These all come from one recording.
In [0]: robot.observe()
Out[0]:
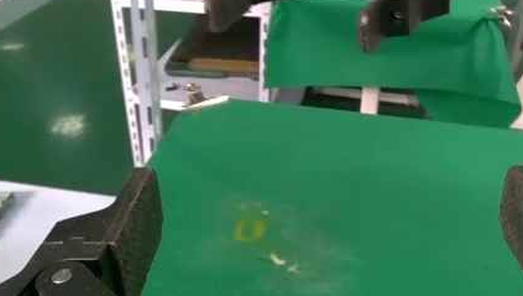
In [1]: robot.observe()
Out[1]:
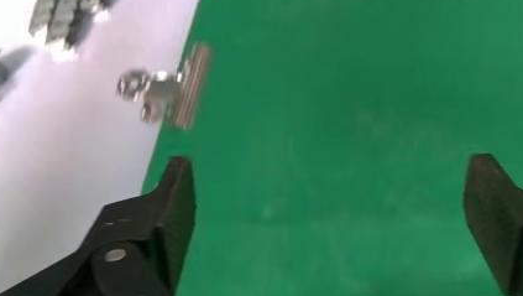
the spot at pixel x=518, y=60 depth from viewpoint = 33 centimeters
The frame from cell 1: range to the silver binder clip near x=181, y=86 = 40 centimeters
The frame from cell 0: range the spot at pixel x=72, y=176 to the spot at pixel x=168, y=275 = 147 centimeters
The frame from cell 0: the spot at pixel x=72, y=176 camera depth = 189 centimeters
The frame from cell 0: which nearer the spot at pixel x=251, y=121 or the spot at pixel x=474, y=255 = the spot at pixel x=474, y=255
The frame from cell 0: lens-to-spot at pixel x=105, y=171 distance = 192 centimeters
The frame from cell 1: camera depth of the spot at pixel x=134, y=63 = 60 centimeters
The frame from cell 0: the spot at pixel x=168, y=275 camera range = 53 centimeters
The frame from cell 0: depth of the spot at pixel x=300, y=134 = 71 centimeters
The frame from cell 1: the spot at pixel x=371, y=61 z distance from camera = 36 centimeters
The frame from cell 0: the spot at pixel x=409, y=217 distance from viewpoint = 60 centimeters
